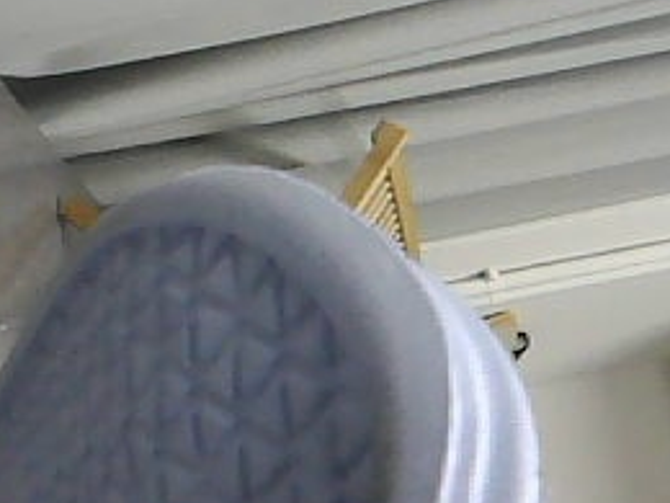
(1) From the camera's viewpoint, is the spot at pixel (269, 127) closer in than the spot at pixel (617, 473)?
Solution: Yes.
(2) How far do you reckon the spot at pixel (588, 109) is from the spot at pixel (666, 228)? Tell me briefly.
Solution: Estimated: 0.304 m.
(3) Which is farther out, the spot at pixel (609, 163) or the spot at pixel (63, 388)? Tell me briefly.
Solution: The spot at pixel (609, 163) is the farther one.
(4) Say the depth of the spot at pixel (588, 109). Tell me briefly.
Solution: It's 1.091 m away.
